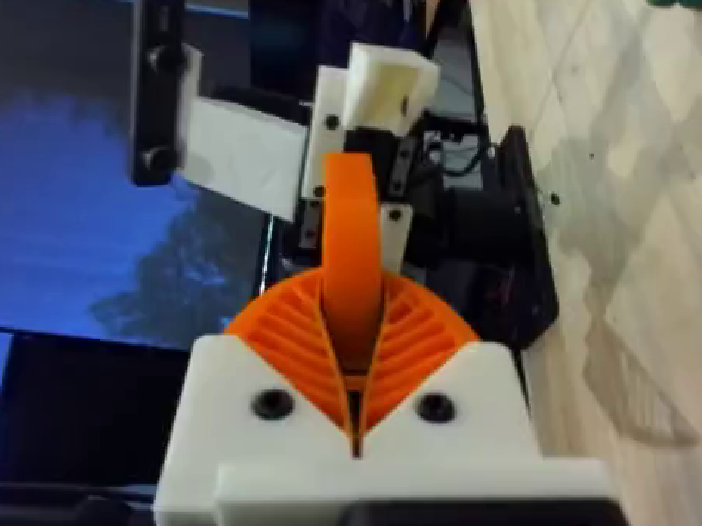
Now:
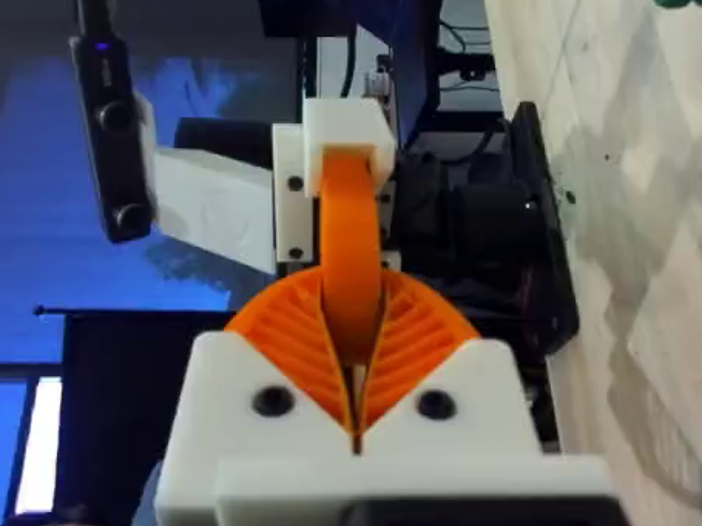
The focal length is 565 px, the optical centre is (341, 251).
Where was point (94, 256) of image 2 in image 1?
[45, 285]
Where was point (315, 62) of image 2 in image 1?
hidden
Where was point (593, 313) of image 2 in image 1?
[572, 298]
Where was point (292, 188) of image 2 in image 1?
[329, 127]
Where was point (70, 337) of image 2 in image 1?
[14, 358]
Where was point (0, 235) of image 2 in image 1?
out of view
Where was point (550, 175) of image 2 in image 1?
[535, 185]
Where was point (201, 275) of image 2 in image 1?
[156, 316]
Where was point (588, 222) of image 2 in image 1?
[571, 218]
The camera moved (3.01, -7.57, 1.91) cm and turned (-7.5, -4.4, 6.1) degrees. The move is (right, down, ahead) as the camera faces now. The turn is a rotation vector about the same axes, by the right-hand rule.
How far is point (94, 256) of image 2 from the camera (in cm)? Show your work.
In image 1: (45, 285)
Lens distortion: small
With the camera's turn undone = (45, 285) rotated by (7.5, 4.4, -6.1) degrees = (100, 239)
Shift in y = 239 - 256 = -17 px
Pixels from centre = 239 - 251 = -12 px
Depth = (focal length × move down - pixels from centre × move ahead) / shift = (565 × (-7.57) - (-12) × 1.91) / (-17) = (-4277.05 - (-22.92)) / (-17) = -4254.13 / (-17) = 250.2 cm
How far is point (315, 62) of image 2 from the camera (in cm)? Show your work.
In image 1: hidden, so can't triangulate
Estimated depth ≈ 244.9 cm
